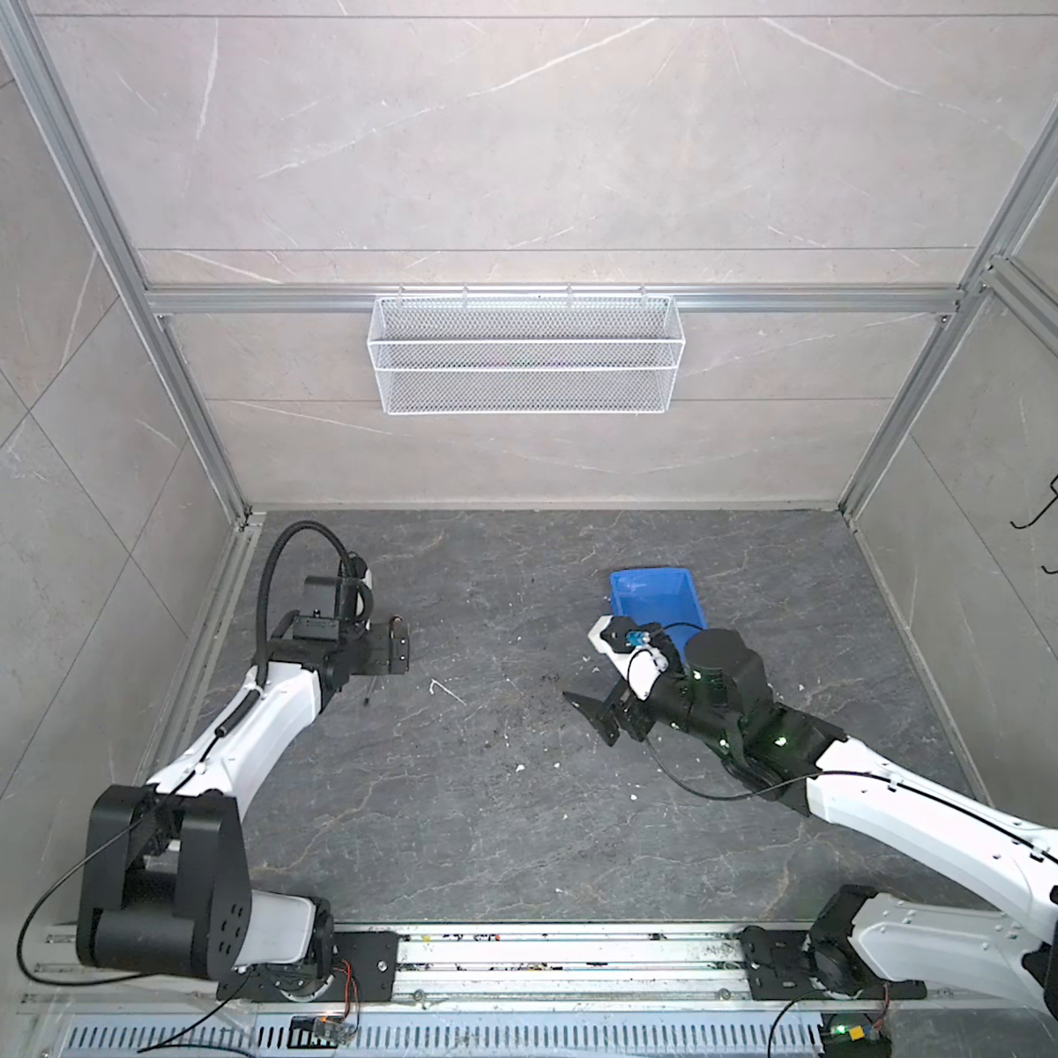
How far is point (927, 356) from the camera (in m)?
1.010
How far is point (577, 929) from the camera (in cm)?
78.3
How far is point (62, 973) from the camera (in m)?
0.756
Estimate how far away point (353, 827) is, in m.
0.858
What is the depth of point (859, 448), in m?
1.170
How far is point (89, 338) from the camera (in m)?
0.847
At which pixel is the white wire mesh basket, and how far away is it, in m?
(569, 363), 0.901 m
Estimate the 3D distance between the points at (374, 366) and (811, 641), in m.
0.806
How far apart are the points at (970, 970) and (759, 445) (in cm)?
84.4
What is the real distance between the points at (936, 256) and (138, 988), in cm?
139.2
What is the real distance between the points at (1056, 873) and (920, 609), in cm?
76.6
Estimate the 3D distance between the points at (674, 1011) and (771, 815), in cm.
27.5
